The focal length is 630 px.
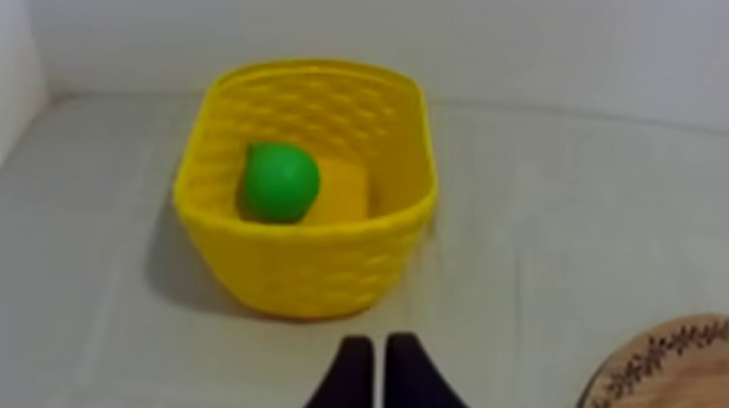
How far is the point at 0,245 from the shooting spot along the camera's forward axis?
0.552 metres

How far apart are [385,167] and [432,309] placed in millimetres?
147

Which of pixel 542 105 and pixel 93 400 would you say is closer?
pixel 93 400

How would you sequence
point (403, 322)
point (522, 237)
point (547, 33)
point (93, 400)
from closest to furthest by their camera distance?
point (93, 400) → point (403, 322) → point (522, 237) → point (547, 33)

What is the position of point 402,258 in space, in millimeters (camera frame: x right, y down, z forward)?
(29, 42, 481)

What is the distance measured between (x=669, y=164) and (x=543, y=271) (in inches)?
9.88

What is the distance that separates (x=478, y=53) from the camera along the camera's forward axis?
2.261ft

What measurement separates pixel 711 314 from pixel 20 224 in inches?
26.62

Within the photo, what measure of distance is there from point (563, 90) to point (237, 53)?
0.381m

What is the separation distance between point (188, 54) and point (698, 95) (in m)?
0.617

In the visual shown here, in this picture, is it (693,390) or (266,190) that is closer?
(693,390)

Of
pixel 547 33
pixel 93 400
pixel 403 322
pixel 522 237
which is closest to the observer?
pixel 93 400

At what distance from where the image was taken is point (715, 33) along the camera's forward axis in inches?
25.24

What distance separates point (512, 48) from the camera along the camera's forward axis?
26.82 inches

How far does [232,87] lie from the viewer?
0.555 m

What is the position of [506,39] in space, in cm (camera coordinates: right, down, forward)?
(15.7, -18.4, 67.6)

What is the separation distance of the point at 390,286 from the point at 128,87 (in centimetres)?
43.1

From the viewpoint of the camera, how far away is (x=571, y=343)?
19.43 inches

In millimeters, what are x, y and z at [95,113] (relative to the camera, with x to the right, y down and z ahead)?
(-327, -114, 716)

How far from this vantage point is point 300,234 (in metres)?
0.416

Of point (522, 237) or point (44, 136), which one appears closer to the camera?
point (522, 237)

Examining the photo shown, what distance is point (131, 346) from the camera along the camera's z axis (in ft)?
1.568

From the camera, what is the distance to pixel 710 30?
640 millimetres
